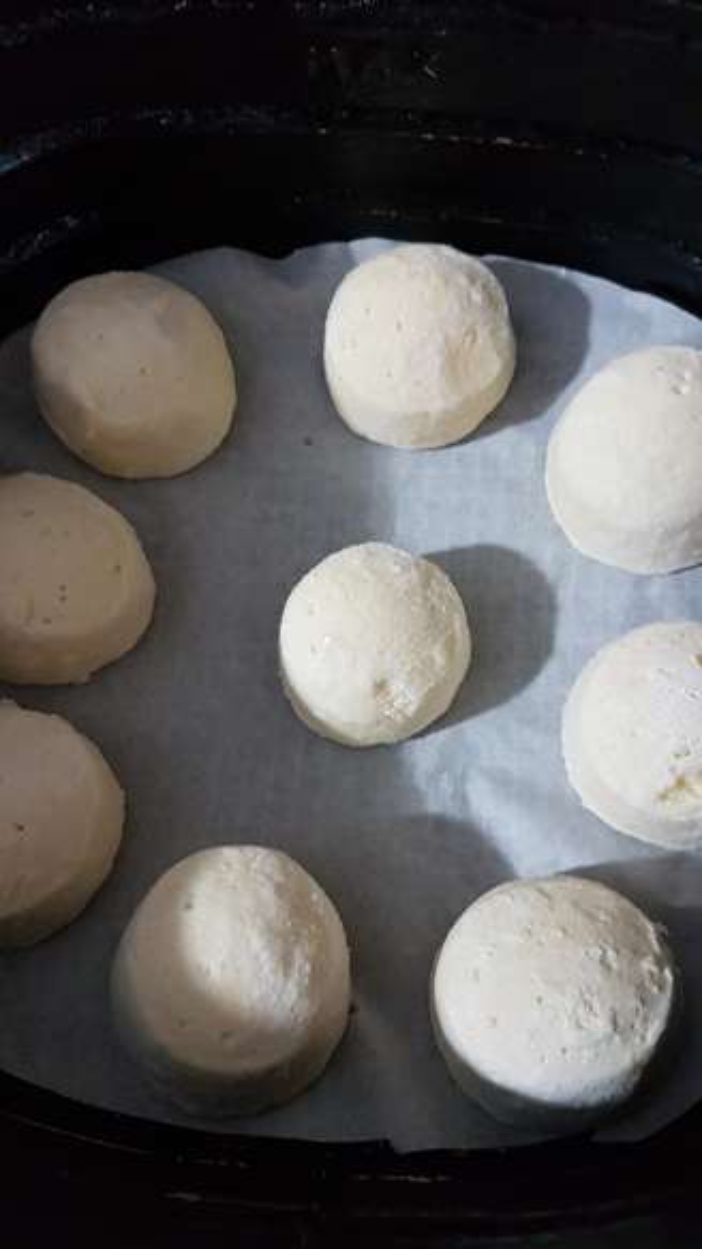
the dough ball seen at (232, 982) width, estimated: 5.7 cm.
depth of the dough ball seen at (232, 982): 53.4 cm.
